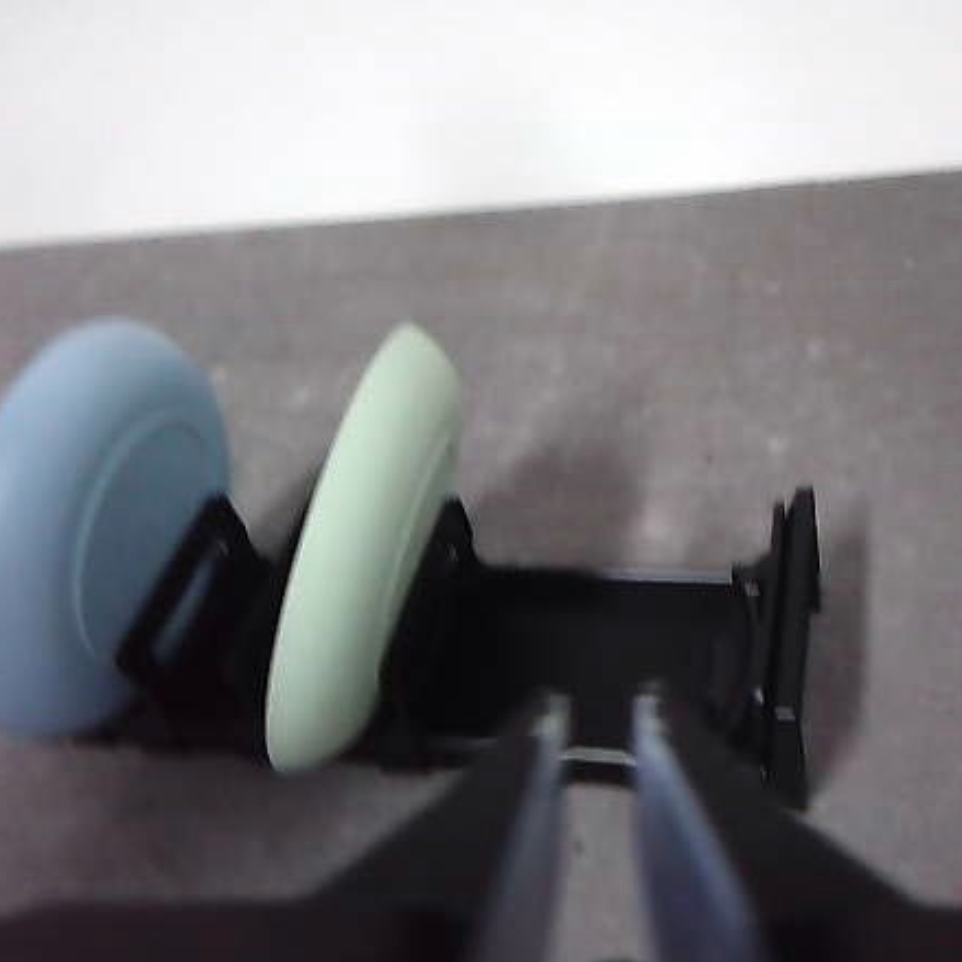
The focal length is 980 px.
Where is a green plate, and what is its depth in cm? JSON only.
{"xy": [364, 548], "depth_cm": 34.9}
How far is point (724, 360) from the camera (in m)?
0.62
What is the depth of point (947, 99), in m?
0.69
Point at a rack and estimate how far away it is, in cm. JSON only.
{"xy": [610, 612], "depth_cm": 50.3}
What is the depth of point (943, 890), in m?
0.39
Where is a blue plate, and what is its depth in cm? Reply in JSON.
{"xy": [82, 527], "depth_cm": 40.8}
